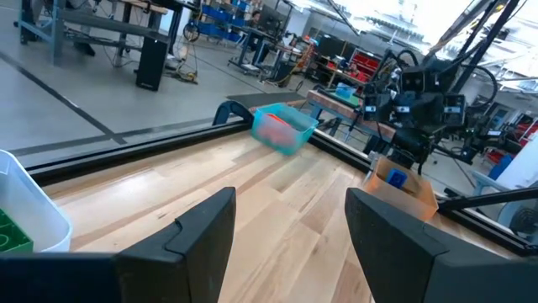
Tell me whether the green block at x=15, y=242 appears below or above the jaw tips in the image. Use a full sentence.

The green block at x=15, y=242 appears below the jaw tips in the image.

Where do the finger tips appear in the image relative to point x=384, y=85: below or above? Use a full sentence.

The finger tips appear below point x=384, y=85 in the image.

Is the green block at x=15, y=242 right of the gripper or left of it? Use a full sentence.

With the gripper as reference, the green block at x=15, y=242 sits to the left.

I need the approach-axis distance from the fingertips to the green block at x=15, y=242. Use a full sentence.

The fingertips would come level with the green block at x=15, y=242 after a forward move of 3.0 inches.

